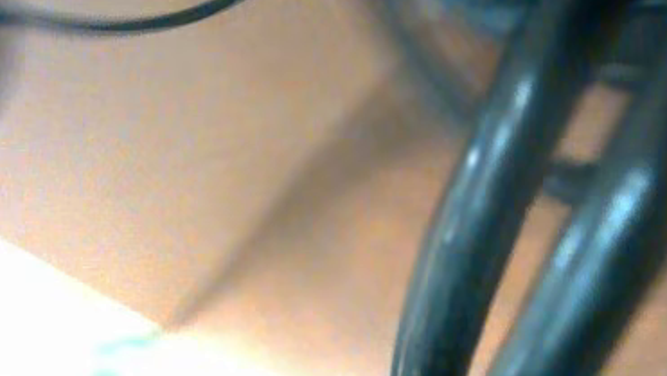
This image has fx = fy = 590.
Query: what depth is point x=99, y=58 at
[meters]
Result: 0.782 meters
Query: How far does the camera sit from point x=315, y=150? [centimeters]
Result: 87.1 centimeters
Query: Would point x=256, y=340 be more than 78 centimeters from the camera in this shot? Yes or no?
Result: no
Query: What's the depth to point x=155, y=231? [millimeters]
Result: 842 millimeters
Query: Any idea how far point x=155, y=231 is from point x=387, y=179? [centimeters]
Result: 37.8 centimeters
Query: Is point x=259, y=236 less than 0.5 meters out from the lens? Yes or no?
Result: no
